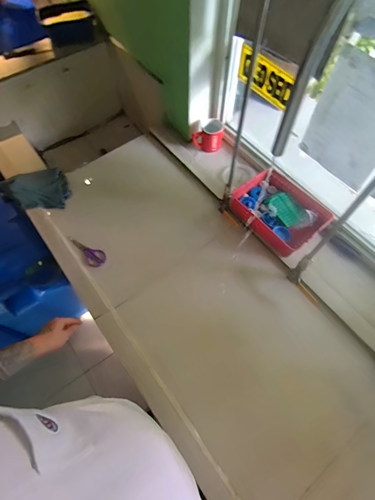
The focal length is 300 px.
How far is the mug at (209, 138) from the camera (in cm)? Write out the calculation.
Edge pixels: (211, 119), (211, 153)
Real span ~ 12.1 cm
Span in the image = 153 - 119 = 34 px
Distance = focal length * real span / span in the image = 300 * 12.1 / 34 = 106.8 cm
